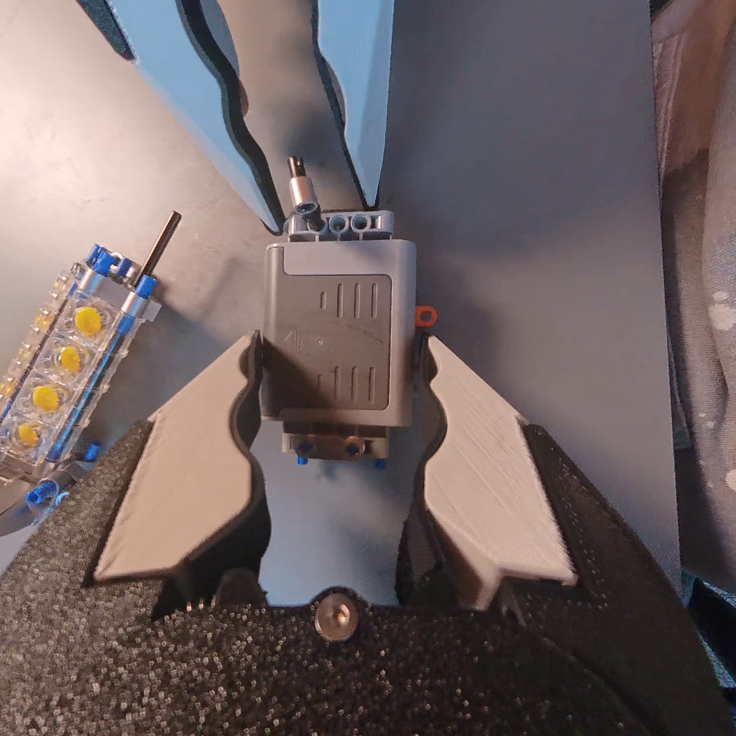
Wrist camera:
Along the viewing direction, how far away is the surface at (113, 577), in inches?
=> around 2.2 in
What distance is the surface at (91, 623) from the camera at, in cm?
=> around 5.1 cm
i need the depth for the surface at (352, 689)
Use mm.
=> around 44 mm
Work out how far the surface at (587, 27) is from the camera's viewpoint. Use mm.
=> around 161 mm
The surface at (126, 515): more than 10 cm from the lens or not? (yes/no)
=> no
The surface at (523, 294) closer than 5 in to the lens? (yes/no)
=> no
